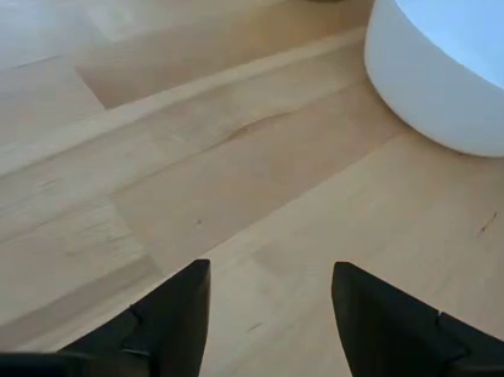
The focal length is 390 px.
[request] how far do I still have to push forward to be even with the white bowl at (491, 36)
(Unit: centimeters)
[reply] 22.7 cm along the approach axis.
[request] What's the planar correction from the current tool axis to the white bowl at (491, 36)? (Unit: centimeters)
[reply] It's 18.5 cm right and 7.7 cm up in the gripper's frame.
